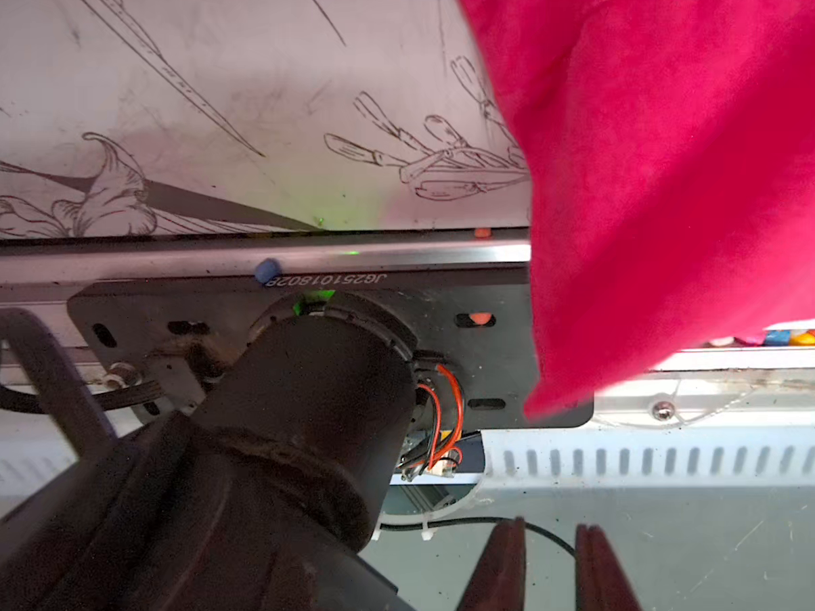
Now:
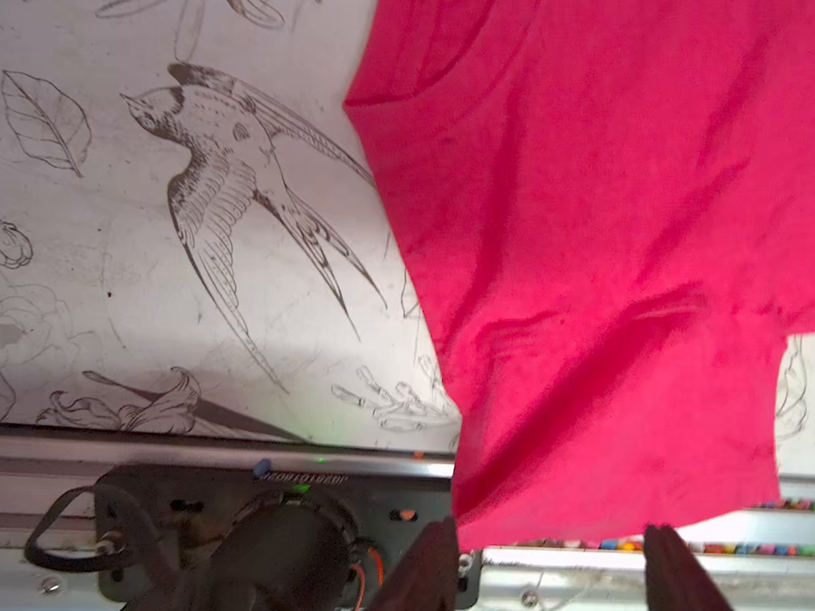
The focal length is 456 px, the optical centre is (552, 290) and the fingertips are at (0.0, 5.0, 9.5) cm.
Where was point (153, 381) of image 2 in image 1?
[70, 160]
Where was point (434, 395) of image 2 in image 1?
[489, 131]
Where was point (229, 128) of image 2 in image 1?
out of view
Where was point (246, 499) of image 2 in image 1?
[256, 313]
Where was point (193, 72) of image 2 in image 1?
out of view
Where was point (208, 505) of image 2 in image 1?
[214, 325]
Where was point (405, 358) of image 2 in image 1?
[429, 66]
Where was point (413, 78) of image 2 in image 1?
out of view
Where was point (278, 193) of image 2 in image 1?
out of view
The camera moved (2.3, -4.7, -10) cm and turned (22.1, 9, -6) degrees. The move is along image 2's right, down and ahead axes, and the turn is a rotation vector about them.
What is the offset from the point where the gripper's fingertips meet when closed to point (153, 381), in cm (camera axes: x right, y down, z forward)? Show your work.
Match in image 1: (70, 160)
Lens distortion: small
Corrected for the turn = (70, 160) rotated by (-22.1, -9, 6) degrees = (-62, 272)
Parallax in x = -62 - 153 = -215 px
Pixels from centre = -62 - 552 = -614 px
Depth = (focal length * move right - pixels from centre * move ahead) / parallax = (456 * 2.3 - (-614) * (-10)) / (-215) = (1048.8 - 6140) / (-215) = -5091.2 / (-215) = 23.7 cm
Right of the camera: about -20.7 cm
Down from the camera: about 4.4 cm
From the fingertips = (right, down, depth) - fingertips = (-20.7, 4.4, 23.7) - (0.0, 5.0, 9.5) = (-20.7, -0.6, 14.2) cm
If I closed now, would that point be between the fingertips? no
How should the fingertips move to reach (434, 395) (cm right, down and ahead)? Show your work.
Match in image 1: (489, 131)
Lens distortion: small, but non-square pixels can throw off triangulation
Estimated depth: about 25.0 cm
Right of the camera: about -6.5 cm
Down from the camera: about 5.4 cm
From the fingertips = (right, down, depth) - fingertips = (-6.5, 5.4, 25.0) - (0.0, 5.0, 9.5) = (-6.5, 0.4, 15.5) cm
If I closed now, would that point be between the fingertips? no
